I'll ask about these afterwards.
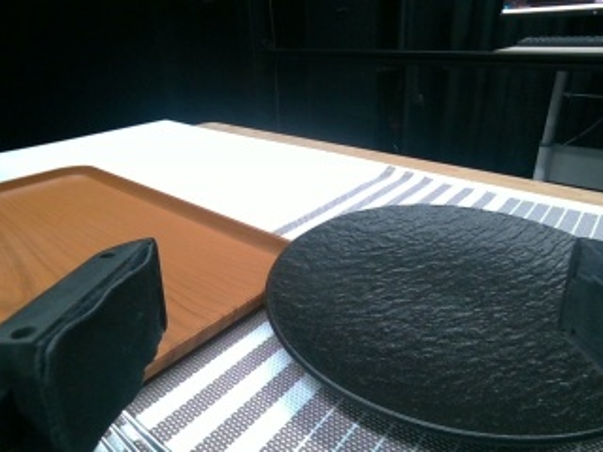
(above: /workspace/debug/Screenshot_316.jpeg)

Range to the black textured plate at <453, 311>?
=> 22.3 cm
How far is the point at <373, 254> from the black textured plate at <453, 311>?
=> 7.1 cm
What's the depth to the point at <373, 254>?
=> 27.9 cm
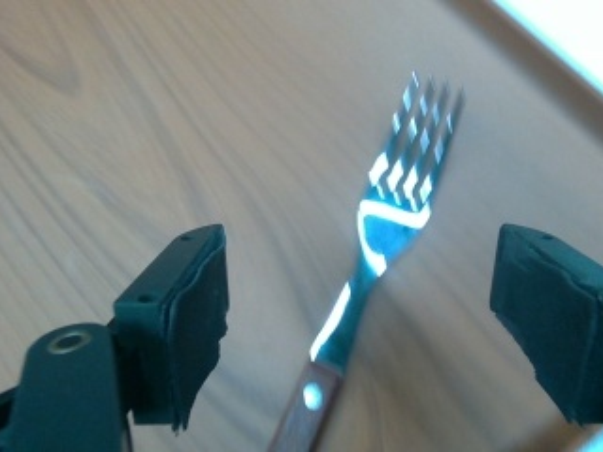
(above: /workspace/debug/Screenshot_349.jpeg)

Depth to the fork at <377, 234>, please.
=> 15.5 cm
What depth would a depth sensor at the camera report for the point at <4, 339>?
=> 17.1 cm
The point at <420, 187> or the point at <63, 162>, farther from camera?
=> The point at <63, 162>
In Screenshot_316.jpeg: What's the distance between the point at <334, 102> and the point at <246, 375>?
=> 158.7 cm
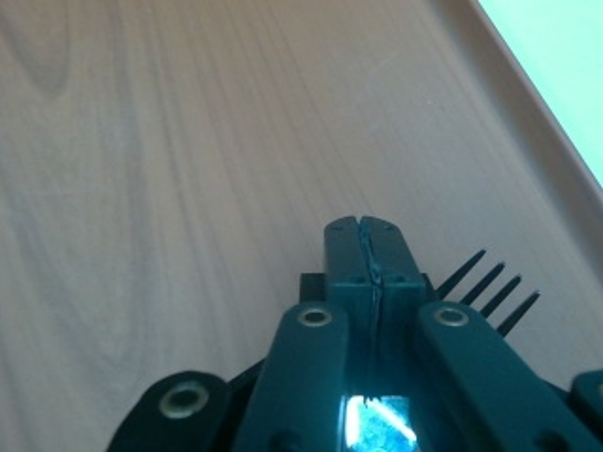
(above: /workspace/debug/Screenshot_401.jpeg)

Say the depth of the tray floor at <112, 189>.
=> 13.6 cm
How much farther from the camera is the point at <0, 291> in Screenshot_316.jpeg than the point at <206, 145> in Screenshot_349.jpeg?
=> 11.0 cm
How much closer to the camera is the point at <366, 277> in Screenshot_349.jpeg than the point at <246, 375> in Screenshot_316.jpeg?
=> 5.4 cm
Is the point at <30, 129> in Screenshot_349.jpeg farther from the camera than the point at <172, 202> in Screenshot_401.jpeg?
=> Yep
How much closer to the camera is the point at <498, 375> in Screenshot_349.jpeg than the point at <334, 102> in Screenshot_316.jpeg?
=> 153.6 cm
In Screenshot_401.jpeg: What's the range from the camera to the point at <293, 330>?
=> 6.7 cm
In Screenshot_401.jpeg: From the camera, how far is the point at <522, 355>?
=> 11.5 cm
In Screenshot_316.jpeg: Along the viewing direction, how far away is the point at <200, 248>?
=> 32.4 cm
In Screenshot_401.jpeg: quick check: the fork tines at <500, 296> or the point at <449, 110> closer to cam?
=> The fork tines at <500, 296>
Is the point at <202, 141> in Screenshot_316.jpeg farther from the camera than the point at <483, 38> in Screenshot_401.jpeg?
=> Yep
